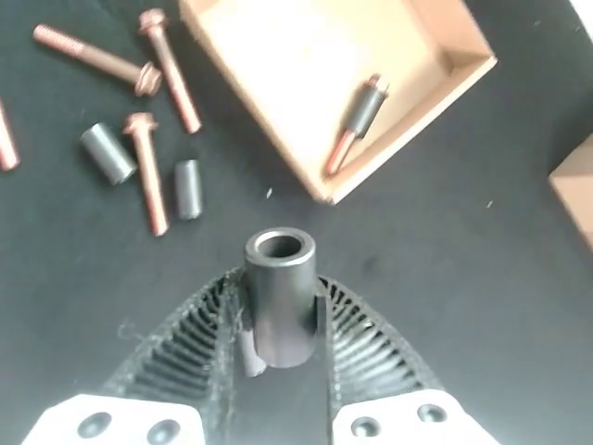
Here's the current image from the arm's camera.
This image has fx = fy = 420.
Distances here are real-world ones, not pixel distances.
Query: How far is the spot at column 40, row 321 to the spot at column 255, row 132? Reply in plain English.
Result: A straight line from the spot at column 40, row 321 to the spot at column 255, row 132 would be 18.8 cm long.
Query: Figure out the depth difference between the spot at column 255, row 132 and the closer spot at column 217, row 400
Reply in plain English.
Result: Along the depth axis, the spot at column 255, row 132 lies beyond the spot at column 217, row 400 by 21.4 cm.
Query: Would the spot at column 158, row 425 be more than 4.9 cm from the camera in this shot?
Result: yes
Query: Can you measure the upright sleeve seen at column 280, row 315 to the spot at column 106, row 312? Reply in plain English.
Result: The straight-line distance between the upright sleeve seen at column 280, row 315 and the spot at column 106, row 312 is 20.7 cm.
